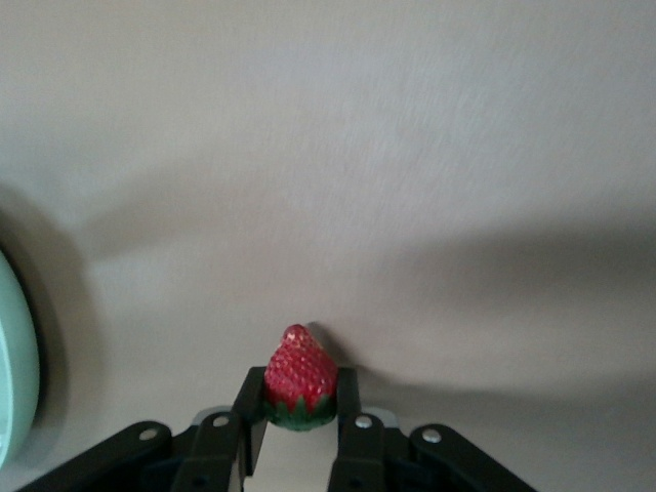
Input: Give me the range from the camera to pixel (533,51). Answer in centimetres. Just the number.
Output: 12
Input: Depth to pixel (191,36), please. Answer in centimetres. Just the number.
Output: 17
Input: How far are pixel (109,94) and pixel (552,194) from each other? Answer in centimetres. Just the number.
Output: 20
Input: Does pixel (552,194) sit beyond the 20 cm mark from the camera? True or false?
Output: false
